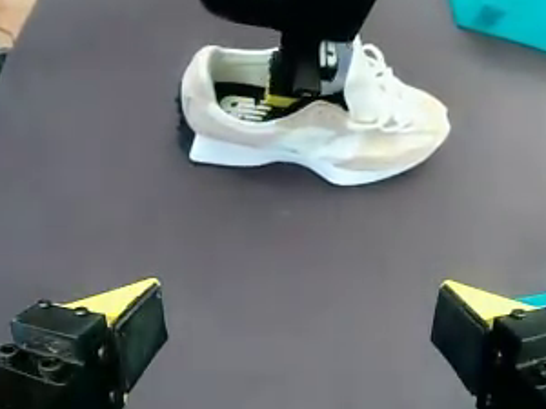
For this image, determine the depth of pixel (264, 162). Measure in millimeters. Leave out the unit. 390
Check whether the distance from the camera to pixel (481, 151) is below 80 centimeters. yes
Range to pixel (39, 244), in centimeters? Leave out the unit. 35
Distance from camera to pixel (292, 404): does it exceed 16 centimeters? yes
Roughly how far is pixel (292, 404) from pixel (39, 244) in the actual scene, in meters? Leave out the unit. 0.30
